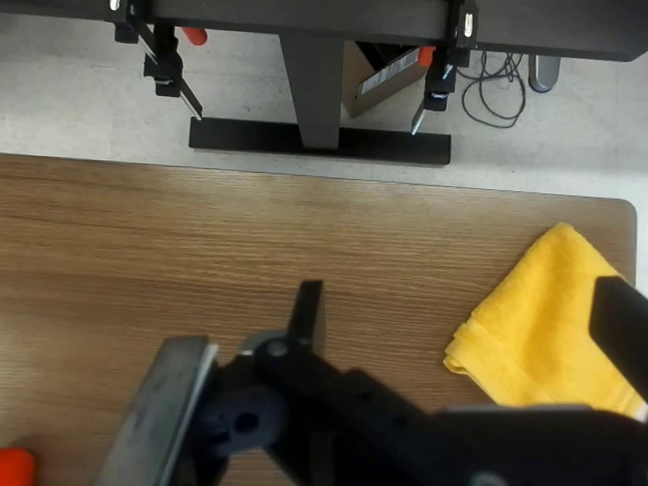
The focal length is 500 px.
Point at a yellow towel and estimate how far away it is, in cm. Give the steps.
Location: (525, 349)
Endpoints: (497, 286), (636, 410)
Span in the image = √((636 − 497)² + (410 − 286)²) = 186 px
Actual span ≈ 18.2 cm
Distance from the camera = focal length × actual span ÷ span in the image = 500 × 18.2 ÷ 186 = 48.9 cm
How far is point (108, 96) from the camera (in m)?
1.134
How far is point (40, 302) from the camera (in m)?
0.444
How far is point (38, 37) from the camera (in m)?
1.130
